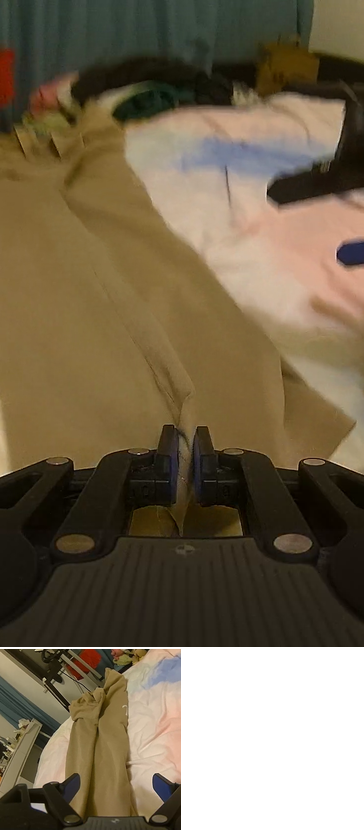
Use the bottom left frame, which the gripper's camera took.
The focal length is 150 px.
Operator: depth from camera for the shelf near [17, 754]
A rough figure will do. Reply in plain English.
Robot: The distance from the camera to the shelf near [17, 754] comes out to 140 centimeters.
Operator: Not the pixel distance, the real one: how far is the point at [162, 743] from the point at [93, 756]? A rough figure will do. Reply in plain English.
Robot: Measured in 3D, the distance from the point at [162, 743] to the point at [93, 756] is 18 centimeters.
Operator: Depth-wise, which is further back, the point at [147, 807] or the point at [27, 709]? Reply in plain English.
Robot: Of the point at [147, 807] and the point at [27, 709], the more distant from the viewpoint is the point at [27, 709].
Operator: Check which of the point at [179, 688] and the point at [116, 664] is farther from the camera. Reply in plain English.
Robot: Of the pair the point at [179, 688] and the point at [116, 664], the one farther out is the point at [116, 664].
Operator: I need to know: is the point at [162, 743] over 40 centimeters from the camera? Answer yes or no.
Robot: no
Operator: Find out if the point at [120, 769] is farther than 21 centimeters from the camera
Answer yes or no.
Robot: yes
